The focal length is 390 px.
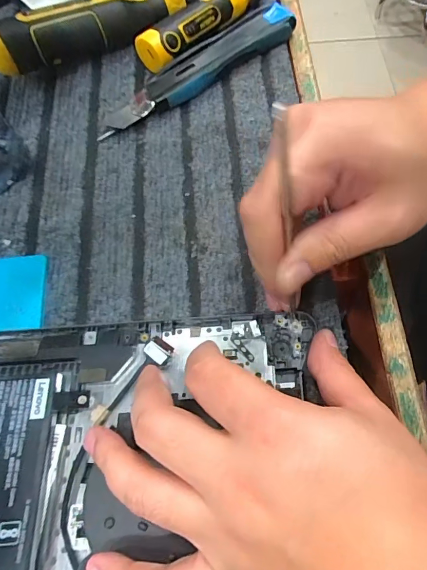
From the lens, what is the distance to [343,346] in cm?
23.5

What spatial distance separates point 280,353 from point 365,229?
94 mm

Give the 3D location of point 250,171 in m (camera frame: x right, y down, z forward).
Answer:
(0.034, -0.085, 0.300)

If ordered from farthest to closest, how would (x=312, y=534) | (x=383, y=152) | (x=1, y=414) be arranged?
(x=1, y=414) > (x=383, y=152) > (x=312, y=534)

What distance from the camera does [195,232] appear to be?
0.932 ft

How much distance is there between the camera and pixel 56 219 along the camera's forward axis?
0.306 m

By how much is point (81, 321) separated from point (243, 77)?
236mm

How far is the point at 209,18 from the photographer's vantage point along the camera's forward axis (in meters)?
0.339

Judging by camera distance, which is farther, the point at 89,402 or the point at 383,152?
the point at 89,402

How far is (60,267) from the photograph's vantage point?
0.289 m

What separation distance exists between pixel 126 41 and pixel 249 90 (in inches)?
4.44

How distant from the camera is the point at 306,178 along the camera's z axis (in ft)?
0.543

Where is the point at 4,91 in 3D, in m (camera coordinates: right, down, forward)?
(-0.155, -0.154, 0.364)

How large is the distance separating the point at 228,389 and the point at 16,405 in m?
0.131

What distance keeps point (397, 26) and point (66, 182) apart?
68.35 inches

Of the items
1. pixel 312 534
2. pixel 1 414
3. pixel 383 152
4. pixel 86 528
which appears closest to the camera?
pixel 312 534

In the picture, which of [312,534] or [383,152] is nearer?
[312,534]

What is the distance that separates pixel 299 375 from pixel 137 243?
14.4cm

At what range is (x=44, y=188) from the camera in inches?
12.62

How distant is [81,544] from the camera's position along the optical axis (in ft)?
0.694

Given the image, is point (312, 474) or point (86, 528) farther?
point (86, 528)

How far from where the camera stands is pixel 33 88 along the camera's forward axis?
36.3 centimetres

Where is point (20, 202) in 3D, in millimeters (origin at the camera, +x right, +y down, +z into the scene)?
(-126, -57, 316)
